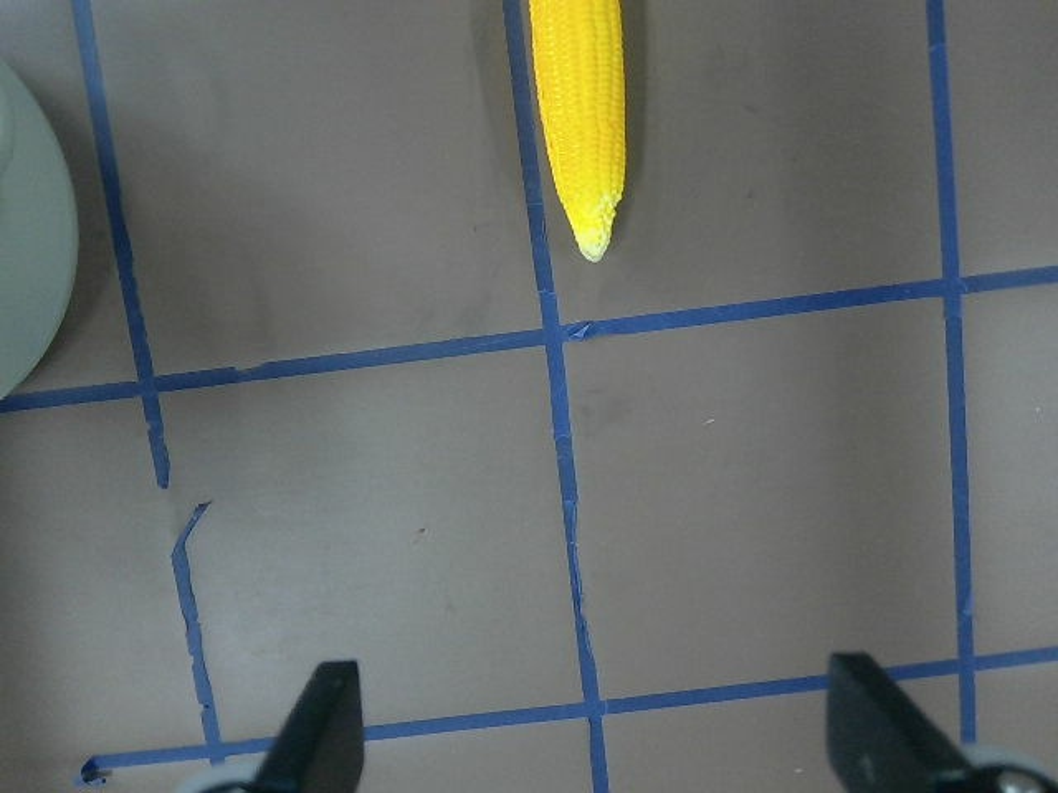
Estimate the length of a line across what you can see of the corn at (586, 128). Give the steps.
Actual span ≈ 4.2 cm
Edge pixels: (545, 131), (624, 126)
Span in pixels = √((624 − 545)² + (131 − 126)²) = 79 px
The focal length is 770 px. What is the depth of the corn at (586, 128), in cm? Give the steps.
Depth = focal length × actual span / span in pixels = 770 × 4.2 / 79 = 40.9 cm
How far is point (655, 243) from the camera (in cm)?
44.9
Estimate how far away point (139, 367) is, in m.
0.460
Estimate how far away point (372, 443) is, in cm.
46.6
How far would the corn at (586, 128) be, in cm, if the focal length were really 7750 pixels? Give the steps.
Depth = focal length × actual span / span in pixels = 7750 × 4.2 / 79 = 412.0 cm
